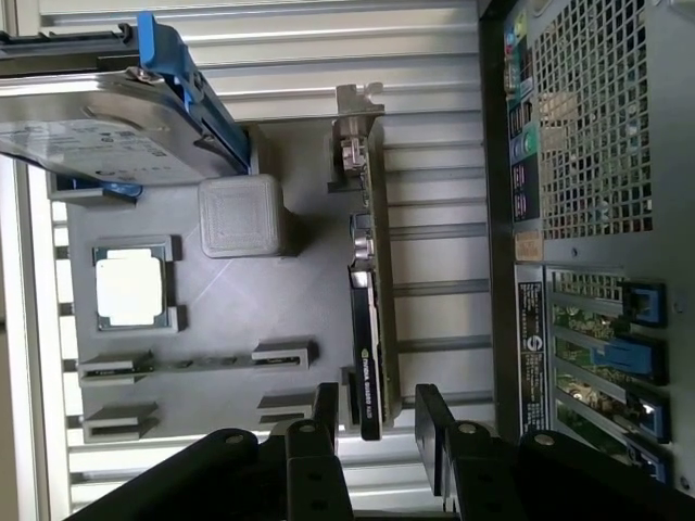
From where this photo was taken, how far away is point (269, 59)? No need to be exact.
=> about 12 in
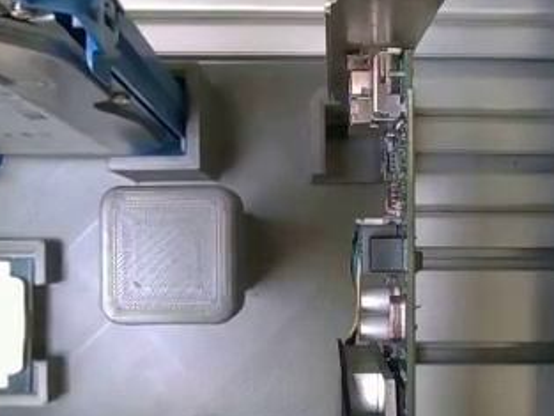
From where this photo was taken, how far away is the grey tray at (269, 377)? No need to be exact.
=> about 11 in
